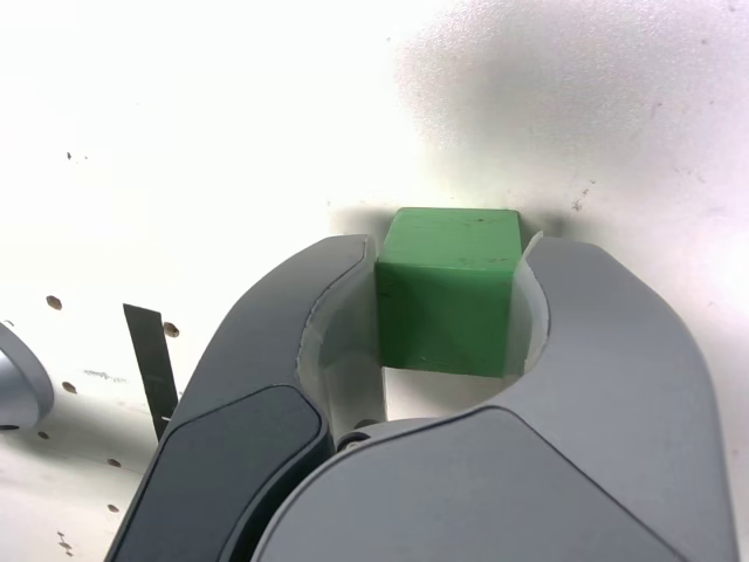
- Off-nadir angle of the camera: 35 deg
